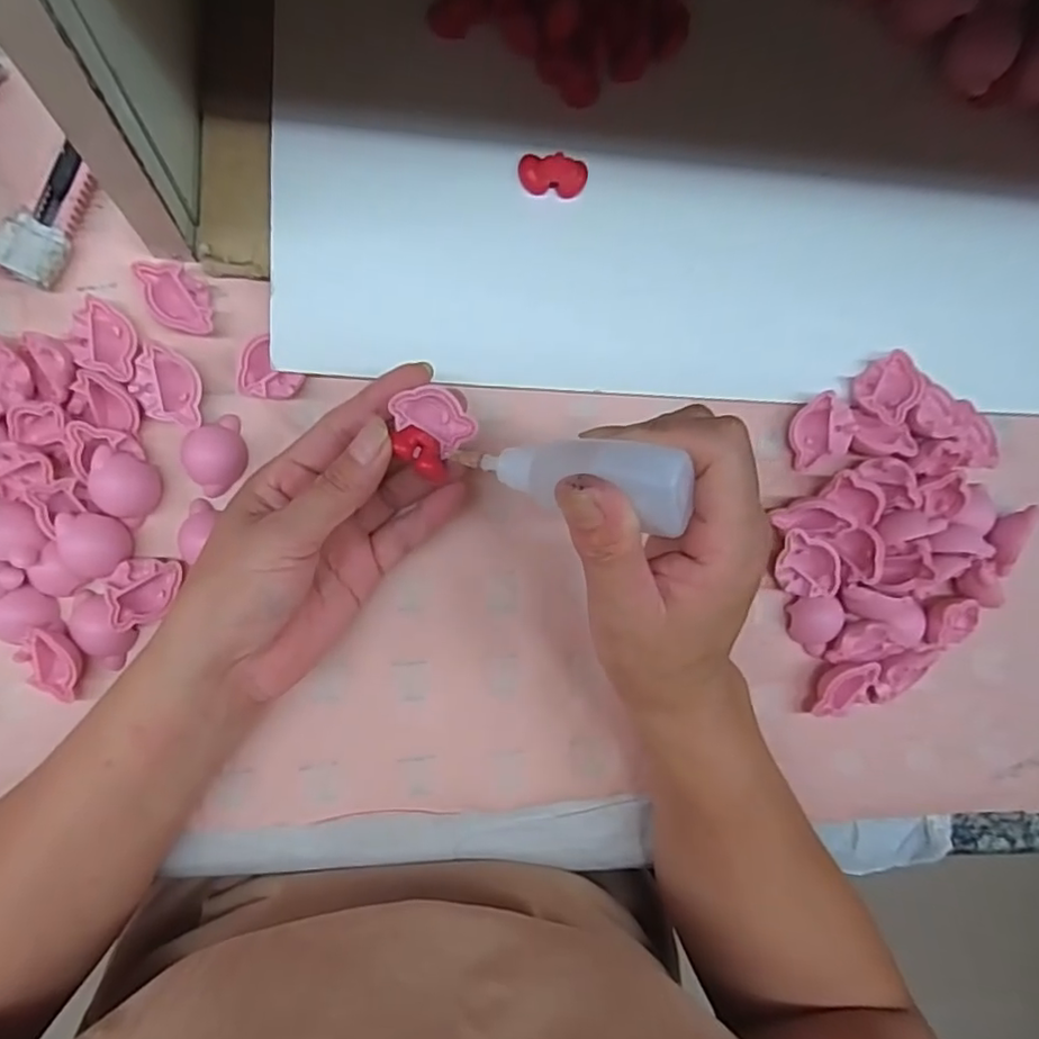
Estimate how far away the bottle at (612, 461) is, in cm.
21.8
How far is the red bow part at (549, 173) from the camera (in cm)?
29.8
